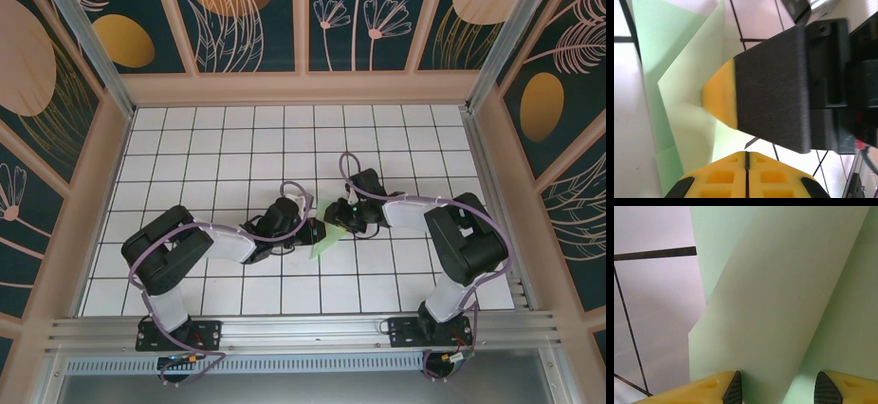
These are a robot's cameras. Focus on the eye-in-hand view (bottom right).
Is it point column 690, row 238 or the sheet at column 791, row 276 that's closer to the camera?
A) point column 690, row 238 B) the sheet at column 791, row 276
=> B
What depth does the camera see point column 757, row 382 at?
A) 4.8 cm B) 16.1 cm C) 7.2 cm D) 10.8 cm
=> D
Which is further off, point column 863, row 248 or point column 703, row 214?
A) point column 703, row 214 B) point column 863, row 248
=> A
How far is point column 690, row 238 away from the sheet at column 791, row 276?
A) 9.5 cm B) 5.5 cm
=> B
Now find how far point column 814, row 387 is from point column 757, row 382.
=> 2.4 cm
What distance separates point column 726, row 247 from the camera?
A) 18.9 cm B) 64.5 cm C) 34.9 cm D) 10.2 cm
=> D
